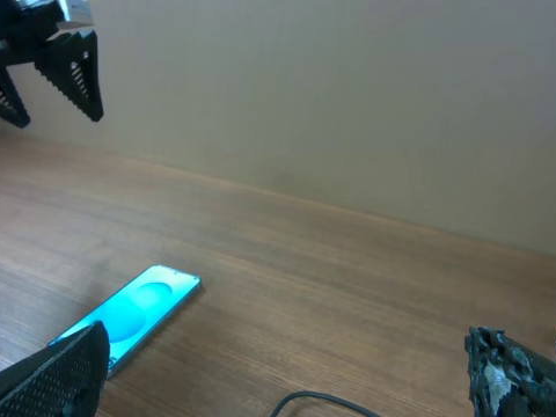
For this image, determine the depth of the phone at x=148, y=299. Roughly is fine.

38 centimetres

Sideways distance, fingertips to the phone? Roughly is fine.

Left by 15 centimetres

